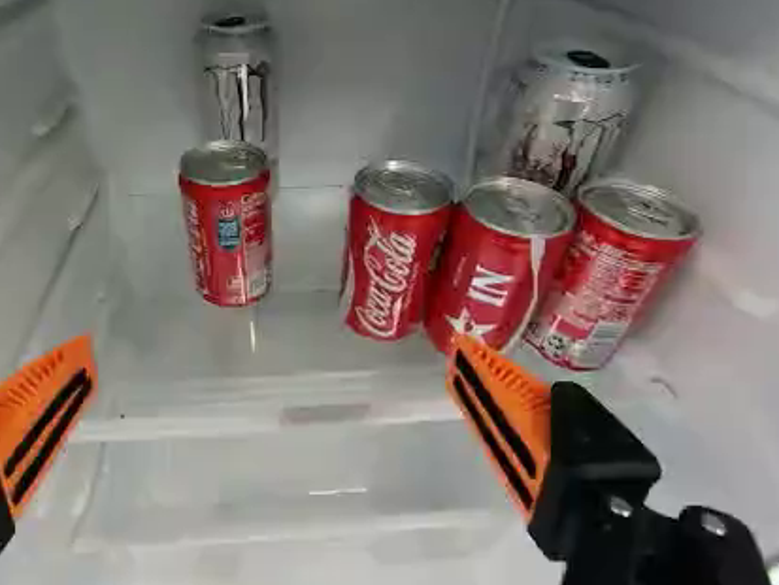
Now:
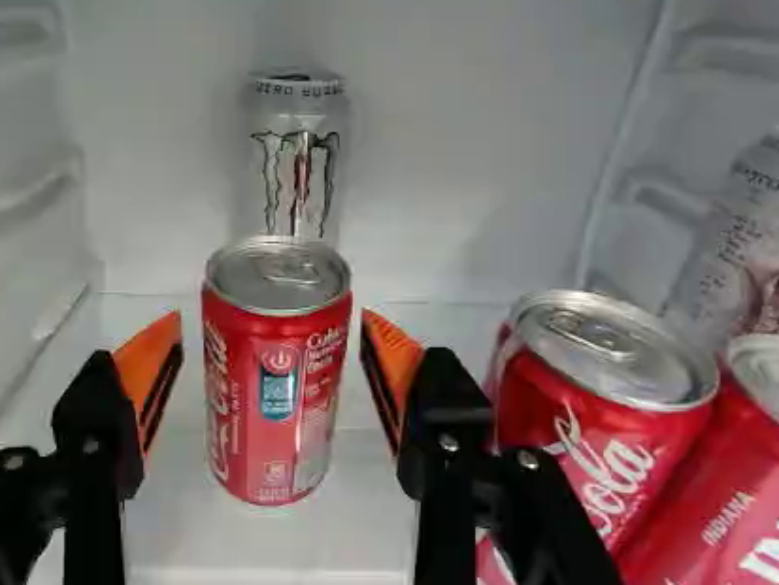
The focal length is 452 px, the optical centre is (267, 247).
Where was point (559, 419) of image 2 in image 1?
[369, 227]
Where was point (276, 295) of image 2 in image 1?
[222, 174]
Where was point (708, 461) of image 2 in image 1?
[451, 243]
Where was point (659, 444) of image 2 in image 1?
[416, 233]
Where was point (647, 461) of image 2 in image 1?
[411, 242]
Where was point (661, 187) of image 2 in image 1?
hidden
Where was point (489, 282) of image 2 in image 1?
hidden
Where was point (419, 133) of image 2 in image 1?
[338, 52]
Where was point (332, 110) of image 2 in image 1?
[263, 45]
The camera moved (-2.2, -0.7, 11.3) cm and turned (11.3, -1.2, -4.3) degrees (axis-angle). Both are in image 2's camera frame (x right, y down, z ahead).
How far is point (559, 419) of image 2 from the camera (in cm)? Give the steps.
Match in image 1: (369, 227)
Lens distortion: small
Without the rotation = (369, 227) rotated by (-11.3, 1.2, 4.3) degrees = (378, 325)
Disparity in x = 378 - 559 = -181 px
Pixels from centre = 378 - 267 = 111 px
Depth = (focal length · move right - pixels from centre · move ahead) / disparity = (452 · (-2.2) - 111 · 11.3) / (-181) = (-994.4 - 1254.3) / (-181) = -2248.7 / (-181) = 12.4 cm
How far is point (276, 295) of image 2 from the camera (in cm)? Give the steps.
Match in image 1: (222, 174)
Lens distortion: small
Without the rotation = (222, 174) rotated by (-11.3, 1.2, 4.3) degrees = (234, 261)
Disparity in x = 234 - 276 = -42 px
Pixels from centre = 234 - 267 = -33 px
Depth = (focal length · move right - pixels from centre · move ahead) / disparity = (452 · (-2.2) - (-33) · 11.3) / (-42) = (-994.4 - (-372.9)) / (-42) = -621.5 / (-42) = 14.8 cm
